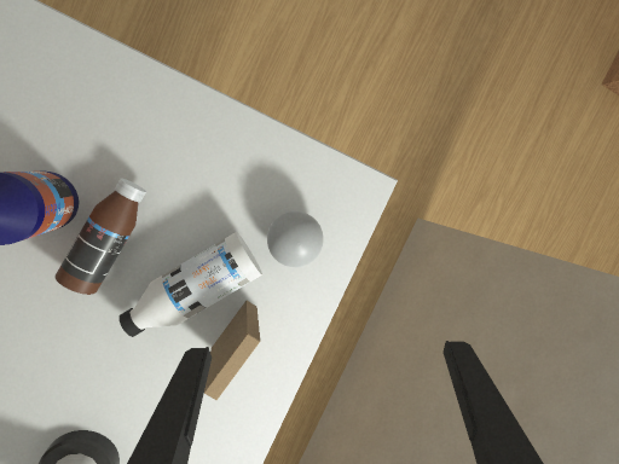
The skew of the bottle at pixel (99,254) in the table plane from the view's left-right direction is 58 degrees.
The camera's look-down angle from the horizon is 77 degrees.
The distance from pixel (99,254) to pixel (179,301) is 99 millimeters.
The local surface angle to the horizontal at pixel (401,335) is 90 degrees.
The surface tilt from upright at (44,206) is 0 degrees.
